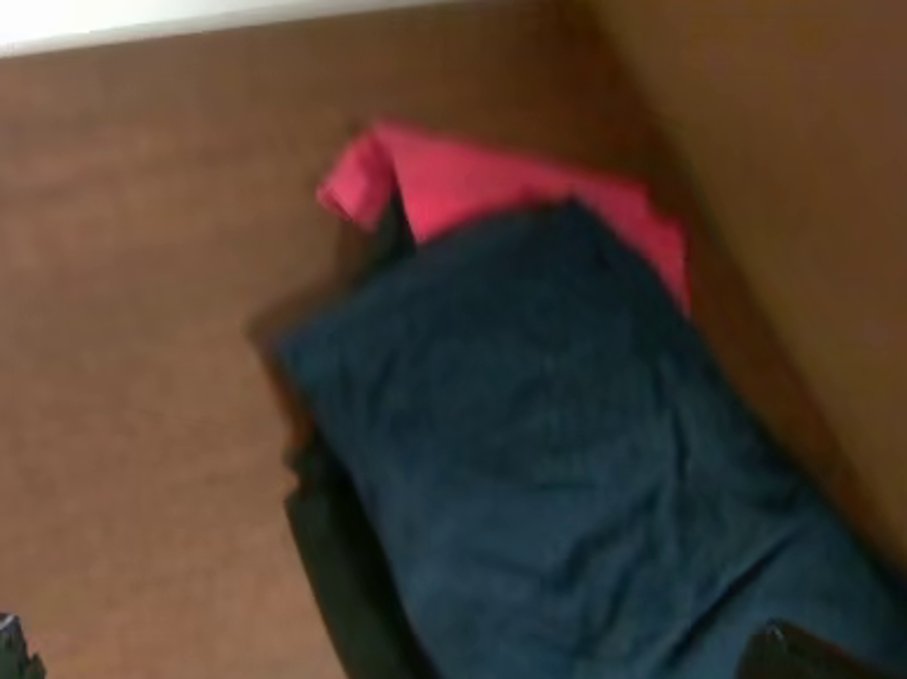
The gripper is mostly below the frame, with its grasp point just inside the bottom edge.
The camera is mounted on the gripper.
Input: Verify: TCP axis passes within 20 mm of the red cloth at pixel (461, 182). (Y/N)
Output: N
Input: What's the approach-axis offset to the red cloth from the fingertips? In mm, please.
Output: around 383 mm
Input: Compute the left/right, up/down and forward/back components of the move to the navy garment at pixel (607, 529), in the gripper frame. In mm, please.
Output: 109 mm right, 152 mm down, 240 mm forward
